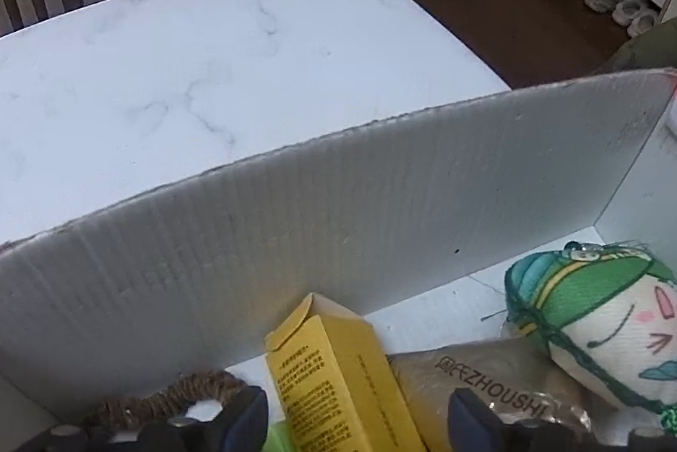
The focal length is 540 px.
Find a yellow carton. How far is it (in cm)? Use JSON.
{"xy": [352, 411], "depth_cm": 17.3}
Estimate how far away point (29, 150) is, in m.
0.274
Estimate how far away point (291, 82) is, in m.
0.311
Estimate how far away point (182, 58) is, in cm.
31.9
